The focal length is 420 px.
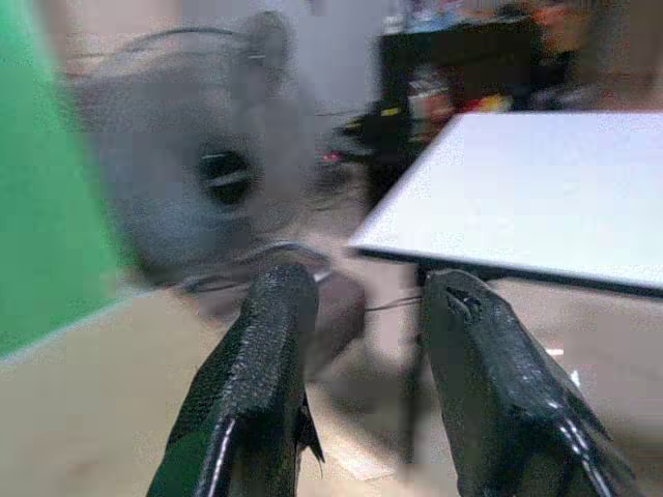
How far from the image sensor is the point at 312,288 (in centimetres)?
9.0

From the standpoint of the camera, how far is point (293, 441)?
0.225 feet

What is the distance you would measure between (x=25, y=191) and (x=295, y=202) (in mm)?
550

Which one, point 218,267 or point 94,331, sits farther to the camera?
point 218,267

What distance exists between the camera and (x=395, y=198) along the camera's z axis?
598 millimetres

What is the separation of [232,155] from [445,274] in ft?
2.255

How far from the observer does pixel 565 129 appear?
0.824m

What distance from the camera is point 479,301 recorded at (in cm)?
7.6

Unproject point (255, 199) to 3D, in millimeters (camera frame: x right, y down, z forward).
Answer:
(-147, -98, 783)

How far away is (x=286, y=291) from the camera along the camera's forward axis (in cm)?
7.9

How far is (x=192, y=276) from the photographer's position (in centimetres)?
84.2

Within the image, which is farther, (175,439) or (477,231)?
(477,231)

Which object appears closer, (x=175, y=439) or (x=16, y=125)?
(x=175, y=439)

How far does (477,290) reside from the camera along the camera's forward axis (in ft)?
0.262

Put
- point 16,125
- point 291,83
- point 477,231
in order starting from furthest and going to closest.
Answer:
point 291,83, point 477,231, point 16,125

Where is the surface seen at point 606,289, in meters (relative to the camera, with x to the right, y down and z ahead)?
(0.246, 0.033, 0.380)

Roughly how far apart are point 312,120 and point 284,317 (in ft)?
2.696

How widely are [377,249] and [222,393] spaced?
1.384 ft

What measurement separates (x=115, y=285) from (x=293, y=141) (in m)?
0.486

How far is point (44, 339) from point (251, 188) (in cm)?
44.5

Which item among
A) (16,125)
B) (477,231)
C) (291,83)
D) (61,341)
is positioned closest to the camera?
(16,125)

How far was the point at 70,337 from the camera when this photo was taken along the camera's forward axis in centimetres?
39.9

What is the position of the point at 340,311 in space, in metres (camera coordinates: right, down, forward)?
(0.011, 0.115, 0.828)
